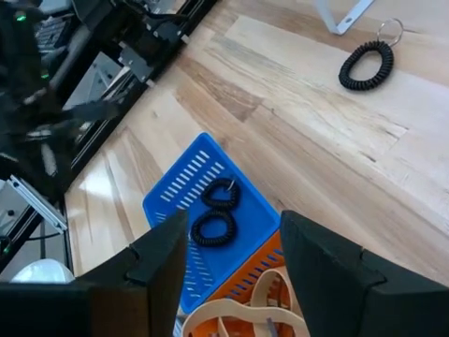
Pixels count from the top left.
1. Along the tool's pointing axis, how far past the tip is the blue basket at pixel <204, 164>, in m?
The blue basket at pixel <204, 164> lies ahead of the gripper tips, along the gripper axis, by 0.242m.
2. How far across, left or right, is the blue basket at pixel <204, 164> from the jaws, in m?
The lateral shift required before the jaws line up with the blue basket at pixel <204, 164> is 0.014m left.
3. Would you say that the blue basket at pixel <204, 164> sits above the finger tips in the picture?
Yes.
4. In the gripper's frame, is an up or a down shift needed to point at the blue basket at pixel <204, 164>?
In the gripper's frame, the vertical direction toward the blue basket at pixel <204, 164> is down.
